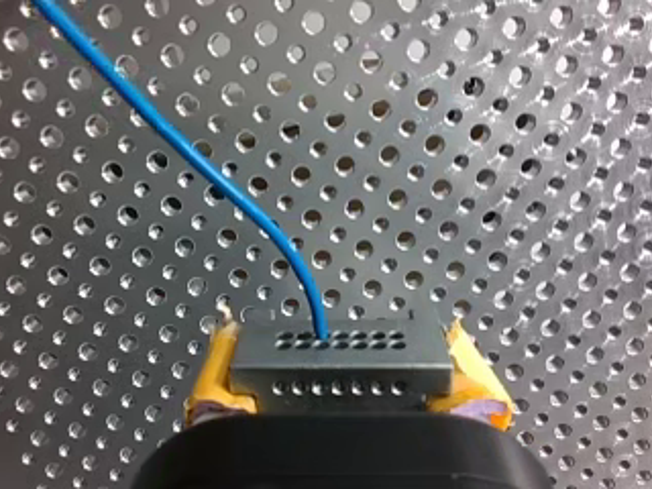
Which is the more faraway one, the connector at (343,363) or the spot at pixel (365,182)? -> spot at pixel (365,182)
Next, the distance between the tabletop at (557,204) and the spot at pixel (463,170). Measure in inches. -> 1.8
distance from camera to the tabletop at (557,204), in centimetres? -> 28.1
